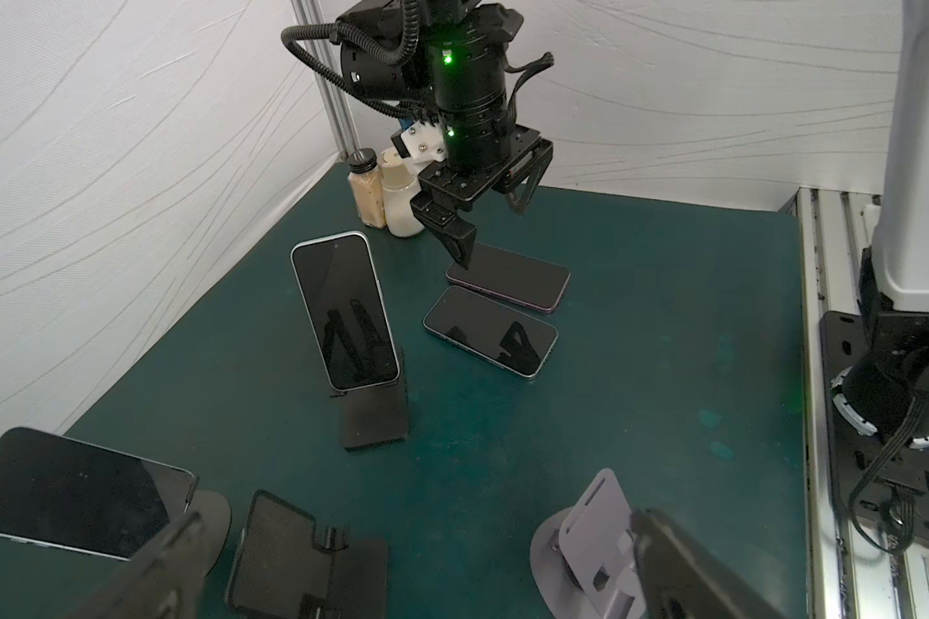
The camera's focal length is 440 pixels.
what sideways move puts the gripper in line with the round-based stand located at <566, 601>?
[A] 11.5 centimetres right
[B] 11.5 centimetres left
[A] 11.5 centimetres right
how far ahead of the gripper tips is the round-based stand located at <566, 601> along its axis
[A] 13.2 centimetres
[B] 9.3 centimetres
[A] 13.2 centimetres
